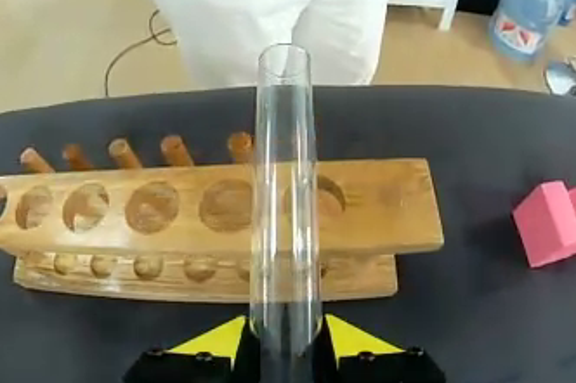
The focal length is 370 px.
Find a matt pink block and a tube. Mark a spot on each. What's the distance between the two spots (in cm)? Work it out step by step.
Matt pink block: pixel (564, 224), depth ≈ 16.8 cm
Tube: pixel (287, 311), depth ≈ 9.6 cm
Difference across the image ≈ 15.6 cm
Depth difference = 16.8 - 9.6 = 7.2 cm
Total distance = √(difference across the image² + depth difference²) = √(15.6² + 7.2²) = 17.2 cm
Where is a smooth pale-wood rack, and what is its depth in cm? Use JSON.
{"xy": [136, 233], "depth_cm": 12.2}
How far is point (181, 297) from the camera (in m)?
0.18
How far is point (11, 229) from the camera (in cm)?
12.3
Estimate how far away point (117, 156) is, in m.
0.15
